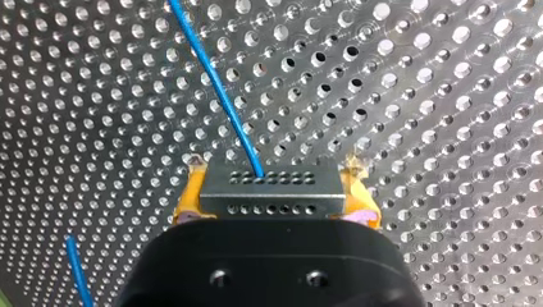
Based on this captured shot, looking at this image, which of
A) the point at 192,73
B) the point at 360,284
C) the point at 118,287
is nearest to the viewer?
the point at 360,284

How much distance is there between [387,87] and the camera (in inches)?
9.19

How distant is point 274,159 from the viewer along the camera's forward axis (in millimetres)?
283

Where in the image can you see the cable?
[218,90]

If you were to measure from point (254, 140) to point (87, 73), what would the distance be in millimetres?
141

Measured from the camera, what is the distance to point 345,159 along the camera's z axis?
0.265 meters

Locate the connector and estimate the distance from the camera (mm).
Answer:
(269, 186), 117 mm

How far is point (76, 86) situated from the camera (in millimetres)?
303

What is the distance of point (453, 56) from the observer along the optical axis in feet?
0.704

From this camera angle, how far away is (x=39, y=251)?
0.441 metres

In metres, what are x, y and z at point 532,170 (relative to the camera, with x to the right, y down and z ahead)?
(0.159, 0.008, 0.233)

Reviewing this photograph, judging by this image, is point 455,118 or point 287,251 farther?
point 455,118

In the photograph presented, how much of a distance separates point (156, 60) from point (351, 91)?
0.137 metres

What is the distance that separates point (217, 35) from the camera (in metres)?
0.249

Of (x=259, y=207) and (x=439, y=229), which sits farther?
(x=439, y=229)

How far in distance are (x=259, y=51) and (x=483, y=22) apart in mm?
127

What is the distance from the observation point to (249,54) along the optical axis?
0.248m

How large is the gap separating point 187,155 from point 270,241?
0.235 meters

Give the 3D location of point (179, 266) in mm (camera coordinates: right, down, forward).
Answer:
(-18, 21, 76)
